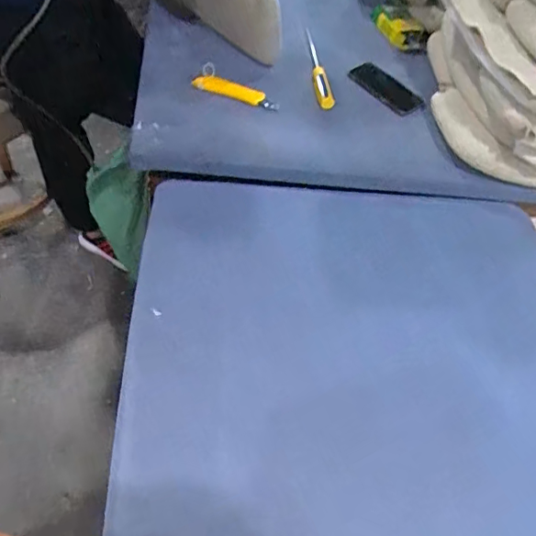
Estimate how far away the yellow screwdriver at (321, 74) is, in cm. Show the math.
Edges: (305, 30), (331, 109)
Physical span parallel to the image plane ≈ 16.3 cm
Span in the image = √((331 − 305)² + (109 − 30)²) = 83 px
Focal length ≈ 520 px
Depth = focal length × physical span ÷ span in the image = 520 × 16.3 ÷ 83 = 102.1 cm
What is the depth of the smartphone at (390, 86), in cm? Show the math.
Edges: (356, 66), (415, 110)
Physical span parallel to the image plane ≈ 15.1 cm
Span in the image = √((415 − 356)² + (110 − 66)²) = 74 px
Depth = focal length × physical span ÷ span in the image = 520 × 15.1 ÷ 74 = 106.1 cm
